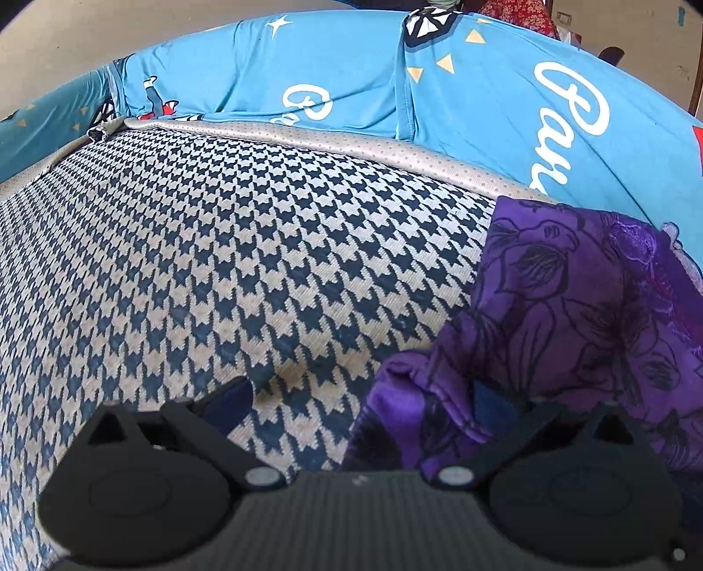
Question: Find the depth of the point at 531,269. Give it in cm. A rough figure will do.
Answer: About 17 cm.

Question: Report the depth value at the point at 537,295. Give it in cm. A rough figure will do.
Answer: About 16 cm.

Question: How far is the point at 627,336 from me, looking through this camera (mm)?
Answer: About 150 mm.

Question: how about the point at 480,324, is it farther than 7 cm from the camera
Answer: Yes.

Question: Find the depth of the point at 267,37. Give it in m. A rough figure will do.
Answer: About 0.32 m.

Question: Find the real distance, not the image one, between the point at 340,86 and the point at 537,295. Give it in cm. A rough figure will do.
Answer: About 31 cm.

